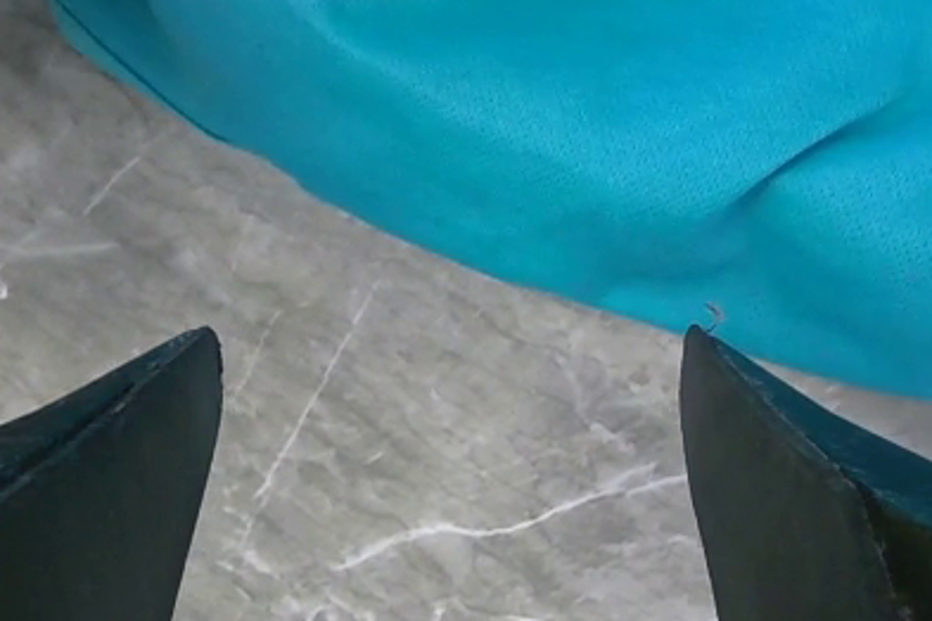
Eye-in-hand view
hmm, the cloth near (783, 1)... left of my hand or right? Right
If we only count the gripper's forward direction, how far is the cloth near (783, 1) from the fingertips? 9.7 cm
